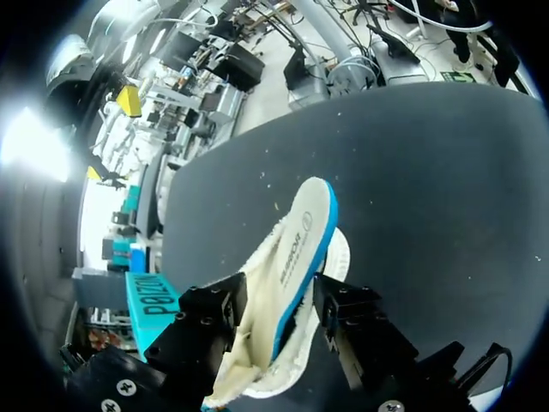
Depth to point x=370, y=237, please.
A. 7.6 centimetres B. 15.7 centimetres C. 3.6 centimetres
B
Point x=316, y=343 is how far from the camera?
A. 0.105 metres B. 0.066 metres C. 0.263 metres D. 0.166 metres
D
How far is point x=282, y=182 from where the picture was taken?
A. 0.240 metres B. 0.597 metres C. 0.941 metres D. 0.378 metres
A
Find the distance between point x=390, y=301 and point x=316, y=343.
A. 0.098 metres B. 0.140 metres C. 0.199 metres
A
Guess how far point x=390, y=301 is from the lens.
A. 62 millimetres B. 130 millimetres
B
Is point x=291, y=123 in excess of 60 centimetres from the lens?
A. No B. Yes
A
